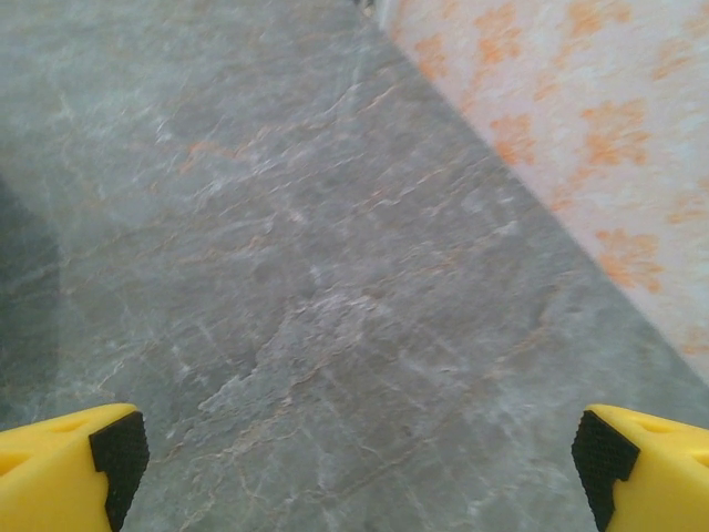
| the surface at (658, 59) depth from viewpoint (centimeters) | 27 |
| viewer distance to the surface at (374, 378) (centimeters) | 20 |
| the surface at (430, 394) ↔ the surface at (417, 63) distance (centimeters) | 38 |
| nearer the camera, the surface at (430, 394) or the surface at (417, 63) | surface at (430, 394) |
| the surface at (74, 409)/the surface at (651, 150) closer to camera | surface at (74, 409) |
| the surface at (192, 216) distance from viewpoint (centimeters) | 24 |
